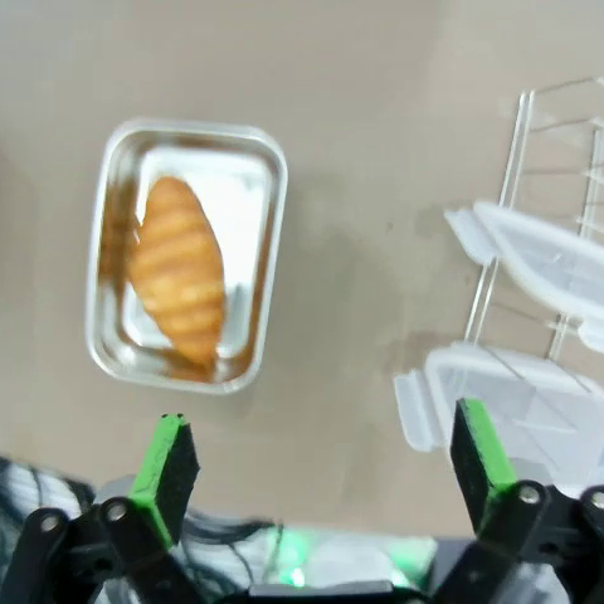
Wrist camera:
- Okay, and how long is the bread at x=176, y=276?
Options: 5.0 inches | 29.1 inches | 9.0 inches | 16.2 inches
- 5.0 inches
- Looking at the picture, what's the actual width of the bread at x=176, y=276?
Options: 2.8 inches | 0.8 inches | 1.5 inches
- 2.8 inches
- I'd like to know the distance between the bread at x=176, y=276 and the container at x=232, y=164.
Options: 6.2 inches | 3.9 inches | 9.8 inches
- 3.9 inches
- Distance of the container at x=232, y=164 from the lens?
Options: 13.2 inches | 8.3 inches
- 13.2 inches
